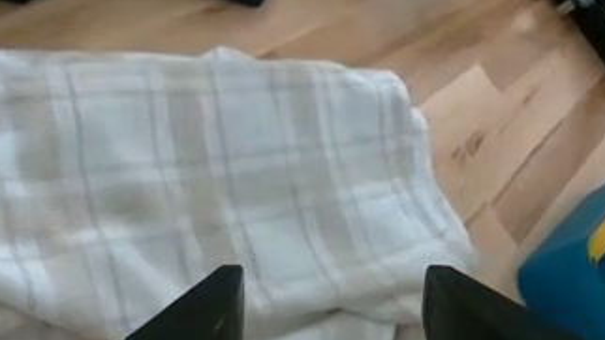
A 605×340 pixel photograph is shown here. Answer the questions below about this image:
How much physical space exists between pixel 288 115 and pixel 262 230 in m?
0.072

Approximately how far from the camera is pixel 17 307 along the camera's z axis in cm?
24.0

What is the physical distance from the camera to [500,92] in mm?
540

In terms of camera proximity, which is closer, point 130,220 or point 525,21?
point 130,220

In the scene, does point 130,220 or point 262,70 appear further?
point 262,70

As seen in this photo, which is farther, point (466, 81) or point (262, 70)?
point (466, 81)

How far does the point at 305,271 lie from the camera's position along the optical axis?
0.335 meters

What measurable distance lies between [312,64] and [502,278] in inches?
8.37

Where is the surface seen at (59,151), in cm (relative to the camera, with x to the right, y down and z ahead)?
(-11.2, -0.9, 27.7)

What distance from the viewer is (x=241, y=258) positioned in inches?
12.53

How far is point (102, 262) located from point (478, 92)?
0.362 meters

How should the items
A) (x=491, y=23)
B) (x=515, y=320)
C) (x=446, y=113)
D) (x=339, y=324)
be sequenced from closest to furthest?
(x=515, y=320)
(x=339, y=324)
(x=446, y=113)
(x=491, y=23)

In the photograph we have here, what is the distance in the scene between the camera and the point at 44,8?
333 millimetres

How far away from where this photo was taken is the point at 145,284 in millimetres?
280

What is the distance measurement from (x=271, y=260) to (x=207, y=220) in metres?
0.042

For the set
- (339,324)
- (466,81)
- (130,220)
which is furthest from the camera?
(466,81)

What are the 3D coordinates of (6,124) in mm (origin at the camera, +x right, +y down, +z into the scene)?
(-132, -20, 268)

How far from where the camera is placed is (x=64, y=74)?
0.286 meters

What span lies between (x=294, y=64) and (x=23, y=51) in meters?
0.151

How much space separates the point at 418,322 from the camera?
35.4 centimetres

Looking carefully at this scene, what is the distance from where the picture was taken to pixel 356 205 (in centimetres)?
37.2

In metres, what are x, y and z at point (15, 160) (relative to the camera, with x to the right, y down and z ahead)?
(-0.127, -0.004, 0.265)

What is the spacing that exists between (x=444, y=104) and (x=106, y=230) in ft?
0.996
